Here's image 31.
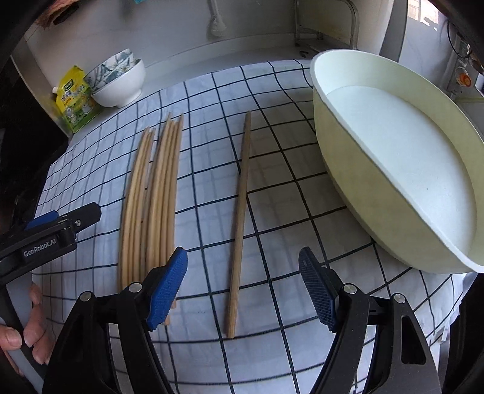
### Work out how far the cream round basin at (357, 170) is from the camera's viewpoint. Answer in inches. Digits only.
3.6

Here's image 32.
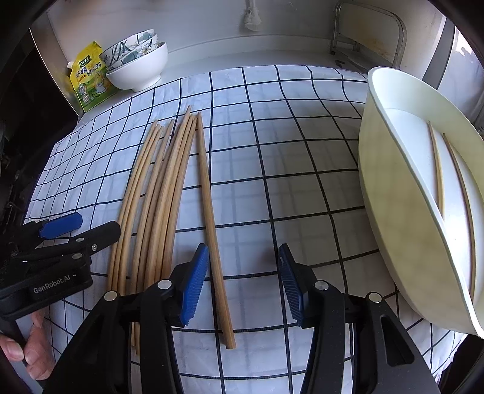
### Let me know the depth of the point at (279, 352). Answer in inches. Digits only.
3.7

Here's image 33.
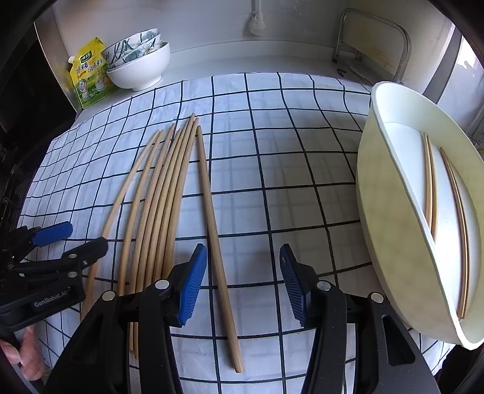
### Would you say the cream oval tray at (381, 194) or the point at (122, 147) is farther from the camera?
point at (122, 147)

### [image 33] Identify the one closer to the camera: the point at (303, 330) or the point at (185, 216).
point at (303, 330)

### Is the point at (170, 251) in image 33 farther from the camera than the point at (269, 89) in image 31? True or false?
False.

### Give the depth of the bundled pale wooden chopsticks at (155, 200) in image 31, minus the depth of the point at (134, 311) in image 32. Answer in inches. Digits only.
4.1

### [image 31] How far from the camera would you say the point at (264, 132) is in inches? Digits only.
7.7

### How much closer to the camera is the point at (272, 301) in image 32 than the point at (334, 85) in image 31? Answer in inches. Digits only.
2.7

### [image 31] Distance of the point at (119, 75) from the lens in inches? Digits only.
9.0

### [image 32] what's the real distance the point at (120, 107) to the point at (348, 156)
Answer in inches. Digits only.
13.4

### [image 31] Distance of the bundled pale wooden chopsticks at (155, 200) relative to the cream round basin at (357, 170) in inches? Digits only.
6.7

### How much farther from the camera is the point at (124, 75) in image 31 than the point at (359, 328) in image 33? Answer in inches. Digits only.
6.9

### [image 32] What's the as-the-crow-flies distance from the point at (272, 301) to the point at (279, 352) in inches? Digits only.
1.5

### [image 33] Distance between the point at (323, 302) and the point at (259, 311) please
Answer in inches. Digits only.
2.5

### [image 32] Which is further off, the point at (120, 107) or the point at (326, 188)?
point at (120, 107)

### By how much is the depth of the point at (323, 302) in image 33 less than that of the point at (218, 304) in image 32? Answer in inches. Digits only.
1.8

